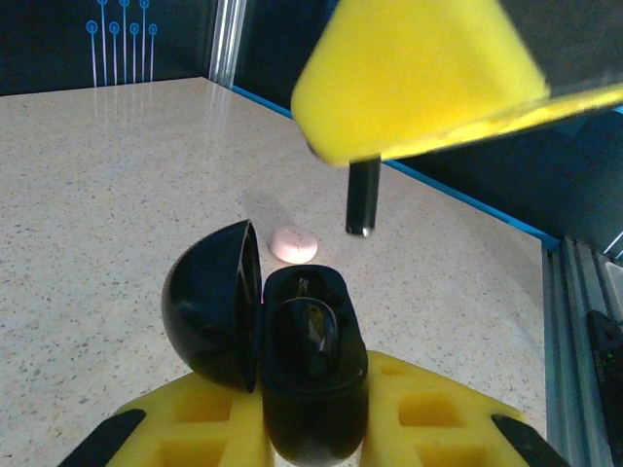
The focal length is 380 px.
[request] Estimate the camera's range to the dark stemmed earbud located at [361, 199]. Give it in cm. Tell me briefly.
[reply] Looking through the camera, the dark stemmed earbud located at [361, 199] is about 7.5 cm away.
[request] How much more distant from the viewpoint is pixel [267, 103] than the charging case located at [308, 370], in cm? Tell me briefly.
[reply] Pixel [267, 103] sits deeper in the scene than the charging case located at [308, 370], by 72.0 cm.
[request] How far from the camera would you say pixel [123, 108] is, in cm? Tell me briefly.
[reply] Relative to the camera, pixel [123, 108] sits at a depth of 55.6 cm.
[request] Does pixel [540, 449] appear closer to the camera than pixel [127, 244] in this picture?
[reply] yes
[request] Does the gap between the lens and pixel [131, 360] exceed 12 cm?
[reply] yes
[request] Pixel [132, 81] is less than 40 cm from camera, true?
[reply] no
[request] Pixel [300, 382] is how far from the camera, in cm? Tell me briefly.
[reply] Pixel [300, 382] appears at a camera distance of 6.2 cm.
